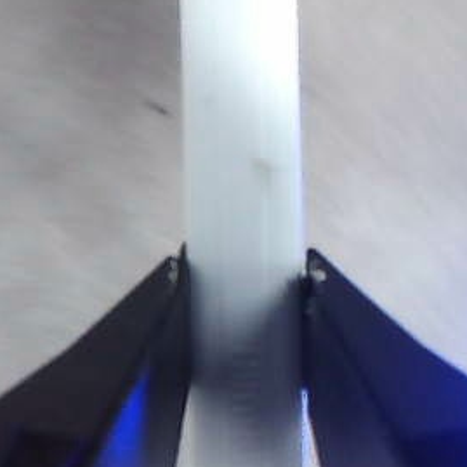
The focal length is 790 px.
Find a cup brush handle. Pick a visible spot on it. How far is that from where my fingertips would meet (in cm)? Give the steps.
Where the fingertips would meet: pixel (245, 276), depth: about 13.3 cm
Cup brush handle: pixel (236, 46), depth: about 11.4 cm
Forward = object depth - fingertip depth = 11.4 - 13.3 = -1.9 cm
Right of the fingertips: about -0.1 cm
Down from the fingertips: about -3.7 cm
Total distance = sqrt(forward^2 + right^2 + down^2) = sqrt((-1.9)^2 + (-0.1)^2 + (-3.7)^2) = 4.2 cm
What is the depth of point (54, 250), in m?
0.284
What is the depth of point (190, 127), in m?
0.116
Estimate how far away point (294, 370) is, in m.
0.116
